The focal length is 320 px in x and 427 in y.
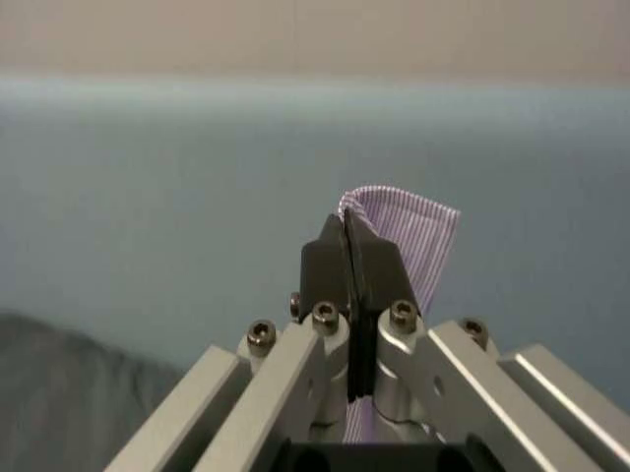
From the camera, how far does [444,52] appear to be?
450mm

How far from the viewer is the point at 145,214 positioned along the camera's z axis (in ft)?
1.790

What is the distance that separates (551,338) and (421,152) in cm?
25.6

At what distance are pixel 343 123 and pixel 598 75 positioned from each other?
0.331 metres

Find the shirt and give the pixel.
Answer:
[409,231]

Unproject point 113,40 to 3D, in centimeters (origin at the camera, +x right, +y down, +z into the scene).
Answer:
(-36.8, -27.5, 58.9)

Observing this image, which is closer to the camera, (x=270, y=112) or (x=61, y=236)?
(x=270, y=112)

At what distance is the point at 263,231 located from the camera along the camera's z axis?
1.623ft

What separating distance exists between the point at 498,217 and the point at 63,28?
79.3 cm

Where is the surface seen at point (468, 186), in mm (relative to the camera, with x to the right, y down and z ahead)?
(195, -48, 397)

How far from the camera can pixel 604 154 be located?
341 mm

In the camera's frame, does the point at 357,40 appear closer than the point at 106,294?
Yes

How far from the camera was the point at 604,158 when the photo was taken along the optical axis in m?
0.341

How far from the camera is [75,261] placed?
0.633 meters

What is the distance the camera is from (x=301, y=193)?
45.6 centimetres

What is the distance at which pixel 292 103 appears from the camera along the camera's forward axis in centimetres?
43.4

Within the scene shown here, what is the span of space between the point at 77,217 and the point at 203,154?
0.994 ft
